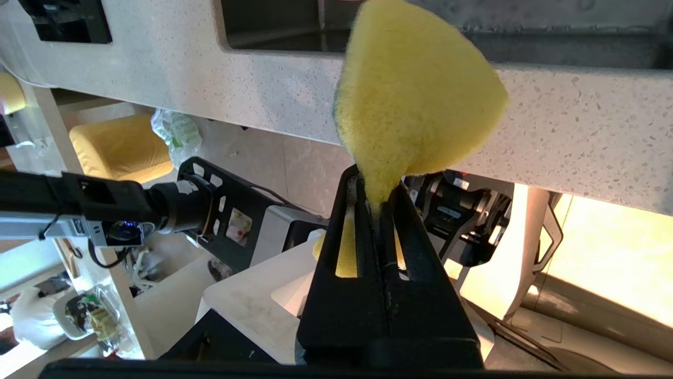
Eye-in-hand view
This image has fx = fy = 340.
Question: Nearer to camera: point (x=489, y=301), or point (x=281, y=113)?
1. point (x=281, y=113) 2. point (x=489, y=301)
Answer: 1.

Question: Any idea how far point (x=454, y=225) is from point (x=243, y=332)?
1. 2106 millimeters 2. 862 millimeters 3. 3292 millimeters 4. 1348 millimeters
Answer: 2.

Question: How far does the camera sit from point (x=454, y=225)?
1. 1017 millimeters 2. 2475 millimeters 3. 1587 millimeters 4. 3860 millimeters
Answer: 1.

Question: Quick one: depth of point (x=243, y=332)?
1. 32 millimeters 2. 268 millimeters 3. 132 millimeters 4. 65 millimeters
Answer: 2.

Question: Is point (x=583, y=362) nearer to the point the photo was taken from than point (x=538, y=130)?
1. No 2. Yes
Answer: 1.

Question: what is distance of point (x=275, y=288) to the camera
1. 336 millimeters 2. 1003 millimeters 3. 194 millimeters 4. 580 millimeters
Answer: 1.

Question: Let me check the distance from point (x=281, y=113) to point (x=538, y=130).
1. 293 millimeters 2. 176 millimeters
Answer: 1.

